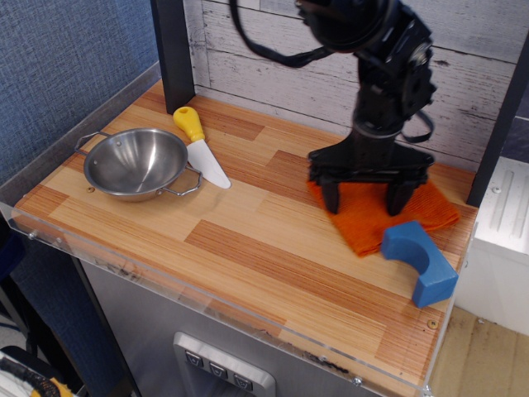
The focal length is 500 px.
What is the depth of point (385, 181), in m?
0.436
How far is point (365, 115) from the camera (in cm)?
38.0
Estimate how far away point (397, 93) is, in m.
0.351
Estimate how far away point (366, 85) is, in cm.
36.2
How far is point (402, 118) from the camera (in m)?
0.384
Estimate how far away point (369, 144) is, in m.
0.394
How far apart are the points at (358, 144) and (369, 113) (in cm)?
2.9
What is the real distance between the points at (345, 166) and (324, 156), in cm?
1.9
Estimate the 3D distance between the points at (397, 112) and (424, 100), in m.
0.023
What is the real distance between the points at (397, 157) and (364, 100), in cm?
7.3
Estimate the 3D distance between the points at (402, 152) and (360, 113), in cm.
6.5
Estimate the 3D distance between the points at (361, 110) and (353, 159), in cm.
5.0
